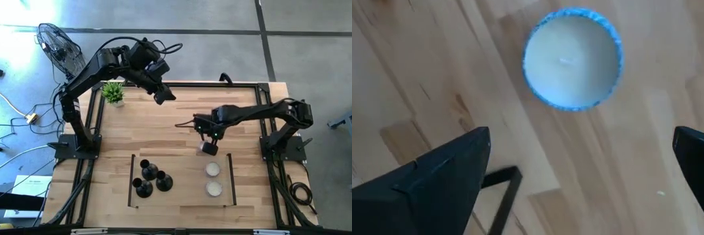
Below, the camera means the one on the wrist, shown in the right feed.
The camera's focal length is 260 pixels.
Operator: Is the pointing axis of your fingers within 3 cm of the small round candle cup near column 572, row 59?
Robot: Yep.
Operator: Say the depth of the small round candle cup near column 572, row 59.
Robot: 16.0 cm.
